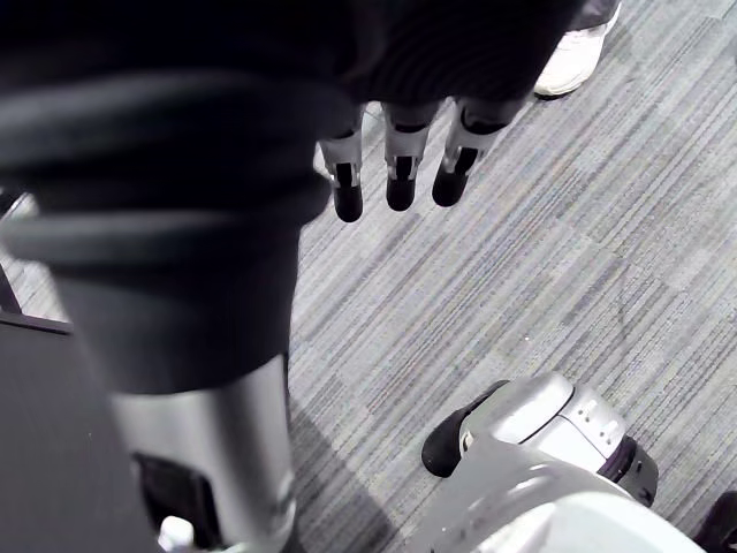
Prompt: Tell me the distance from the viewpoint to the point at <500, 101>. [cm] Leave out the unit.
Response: 10.7

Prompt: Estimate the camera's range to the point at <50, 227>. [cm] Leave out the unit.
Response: 6.3

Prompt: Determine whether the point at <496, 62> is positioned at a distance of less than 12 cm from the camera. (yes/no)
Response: Yes

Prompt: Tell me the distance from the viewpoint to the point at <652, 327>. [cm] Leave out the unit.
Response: 50.8

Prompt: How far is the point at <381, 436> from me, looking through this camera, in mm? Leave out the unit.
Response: 571

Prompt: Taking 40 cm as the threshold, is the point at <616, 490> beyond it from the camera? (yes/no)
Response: No

